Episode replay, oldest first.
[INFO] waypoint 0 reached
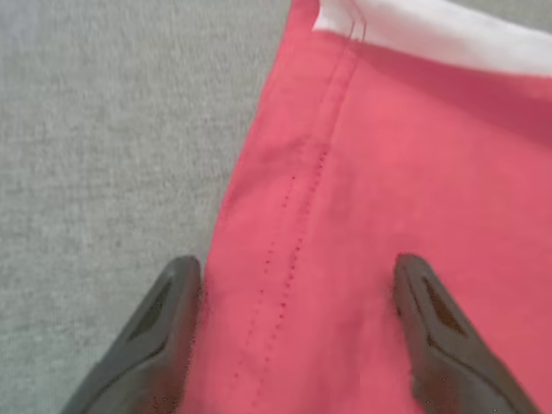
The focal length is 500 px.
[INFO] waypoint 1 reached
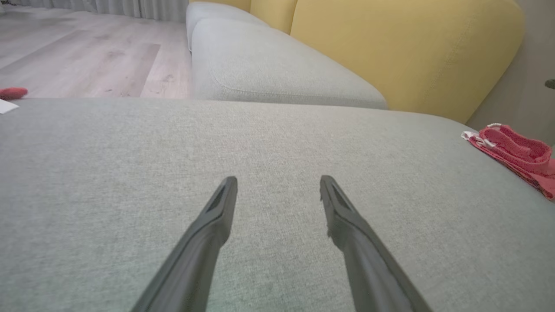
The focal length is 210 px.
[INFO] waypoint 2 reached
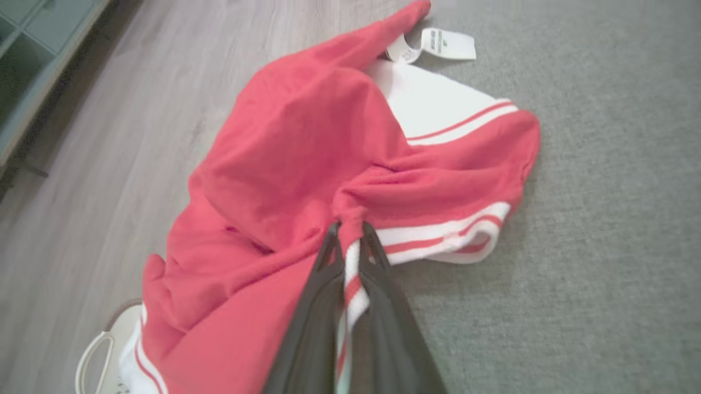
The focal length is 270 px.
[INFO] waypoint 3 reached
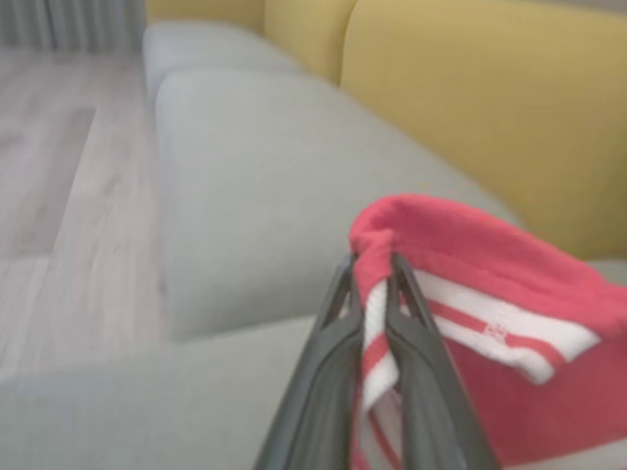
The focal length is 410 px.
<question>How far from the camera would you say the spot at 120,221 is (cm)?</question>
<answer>120.8 centimeters</answer>
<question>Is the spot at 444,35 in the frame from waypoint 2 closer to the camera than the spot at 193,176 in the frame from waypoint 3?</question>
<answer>yes</answer>
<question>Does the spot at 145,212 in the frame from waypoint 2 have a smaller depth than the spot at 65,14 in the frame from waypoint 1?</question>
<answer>yes</answer>
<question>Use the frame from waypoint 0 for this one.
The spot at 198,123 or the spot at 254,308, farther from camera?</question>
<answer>the spot at 198,123</answer>
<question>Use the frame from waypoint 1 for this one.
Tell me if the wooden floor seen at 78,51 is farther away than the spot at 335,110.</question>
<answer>yes</answer>
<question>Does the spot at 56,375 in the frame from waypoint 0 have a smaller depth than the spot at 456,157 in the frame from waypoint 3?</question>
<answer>yes</answer>
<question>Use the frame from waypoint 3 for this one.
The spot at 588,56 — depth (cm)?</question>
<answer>58.8 centimeters</answer>
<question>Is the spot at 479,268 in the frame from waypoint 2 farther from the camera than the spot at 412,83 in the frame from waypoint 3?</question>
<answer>no</answer>
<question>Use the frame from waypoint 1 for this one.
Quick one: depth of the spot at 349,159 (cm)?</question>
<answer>23.5 centimeters</answer>
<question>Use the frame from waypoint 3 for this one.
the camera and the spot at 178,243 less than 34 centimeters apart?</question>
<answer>no</answer>
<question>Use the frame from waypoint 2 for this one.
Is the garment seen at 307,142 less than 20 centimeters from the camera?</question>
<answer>yes</answer>
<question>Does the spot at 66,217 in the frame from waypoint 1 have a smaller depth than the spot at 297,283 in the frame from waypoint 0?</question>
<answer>no</answer>
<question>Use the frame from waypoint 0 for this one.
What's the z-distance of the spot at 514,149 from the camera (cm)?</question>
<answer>13.8 centimeters</answer>
